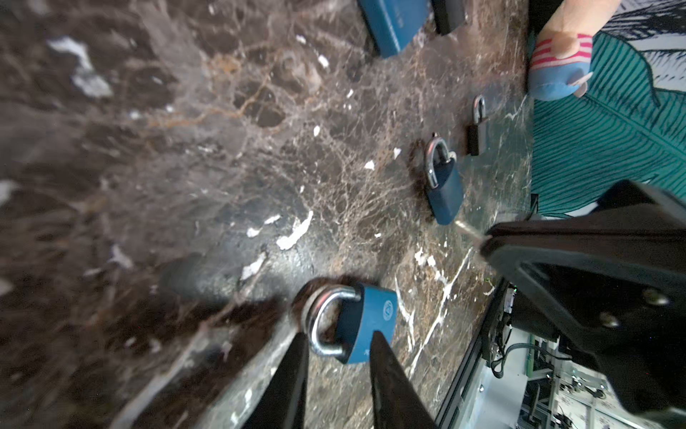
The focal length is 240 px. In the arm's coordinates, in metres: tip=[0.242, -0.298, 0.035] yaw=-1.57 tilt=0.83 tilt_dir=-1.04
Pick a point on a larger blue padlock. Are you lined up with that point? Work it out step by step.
Larger blue padlock: pixel (368, 315)
Going straight down, the gripper lands at: (299, 322)
Offset right in the picture ≈ 0.033 m
Offset up in the picture ≈ -0.004 m
Picture right, in the arm's axes = (cos(yaw), sin(yaw)) = (cos(-1.57), sin(-1.57)) = (0.001, -1.000)
Picture up, in the arm's axes = (-sin(yaw), cos(yaw)) = (1.000, 0.001)
Move = offset right × picture right + offset up × picture up = 0.033 × (0.001, -1.000) + (-0.004) × (1.000, 0.001) = (-0.004, -0.033) m
Target = tip + move = (0.242, -0.298) + (-0.004, -0.033) = (0.238, -0.331) m
Distance to move = √((-0.004)² + (-0.033)²) = 0.033 m
Lined up (within 0.02 m)? 0.033 ≥ 0.02, so no
